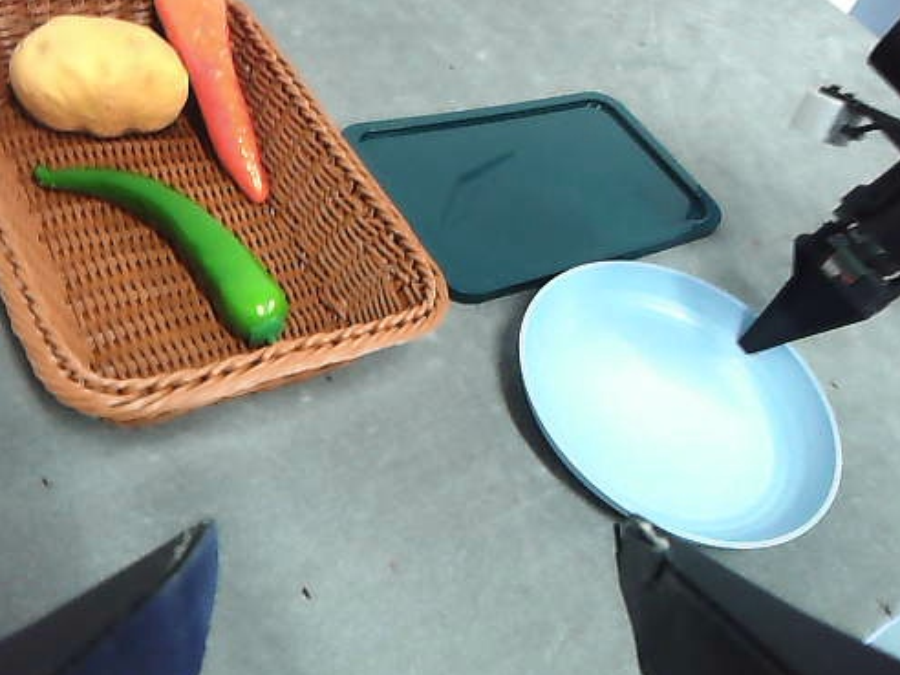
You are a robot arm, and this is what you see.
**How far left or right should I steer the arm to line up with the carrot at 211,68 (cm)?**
left by 12.1 centimeters

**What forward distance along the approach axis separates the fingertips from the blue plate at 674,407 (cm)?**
34.9 centimeters

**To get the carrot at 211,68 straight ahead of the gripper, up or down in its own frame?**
up

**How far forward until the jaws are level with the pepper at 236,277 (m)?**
0.284 meters

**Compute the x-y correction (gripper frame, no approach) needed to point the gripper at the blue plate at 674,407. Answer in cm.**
right by 15.2 centimeters and down by 12.0 centimeters

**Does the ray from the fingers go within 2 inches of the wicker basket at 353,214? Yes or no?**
yes

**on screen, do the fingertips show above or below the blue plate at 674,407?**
below

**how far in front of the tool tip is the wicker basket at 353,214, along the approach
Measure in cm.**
34.0 centimeters

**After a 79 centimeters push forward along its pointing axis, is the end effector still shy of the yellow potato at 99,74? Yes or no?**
no

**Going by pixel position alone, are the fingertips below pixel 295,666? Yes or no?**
no

